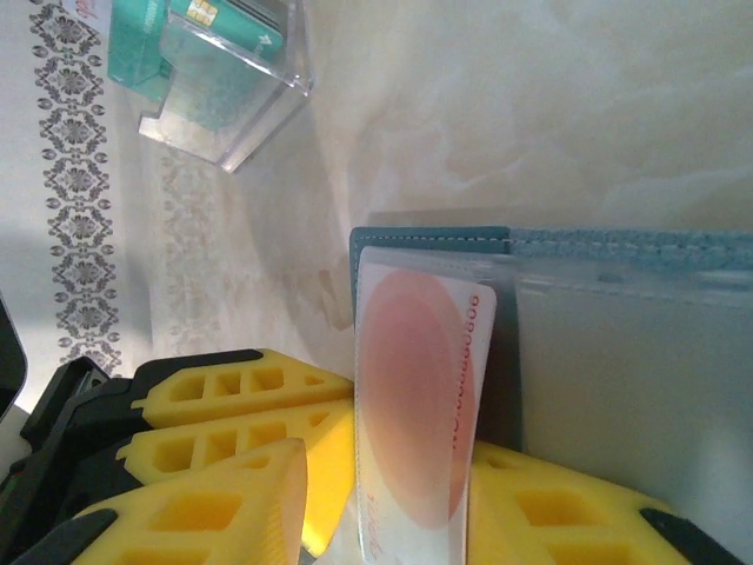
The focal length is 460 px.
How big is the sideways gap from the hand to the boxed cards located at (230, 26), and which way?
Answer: Left by 1.9 in.
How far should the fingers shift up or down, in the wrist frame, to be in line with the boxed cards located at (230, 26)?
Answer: Up by 3.3 in.
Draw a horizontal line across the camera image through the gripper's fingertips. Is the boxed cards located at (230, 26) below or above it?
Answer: Above.
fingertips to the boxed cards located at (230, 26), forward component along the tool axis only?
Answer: Roughly 4.3 in.
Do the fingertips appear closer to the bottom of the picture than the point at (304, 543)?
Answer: No.
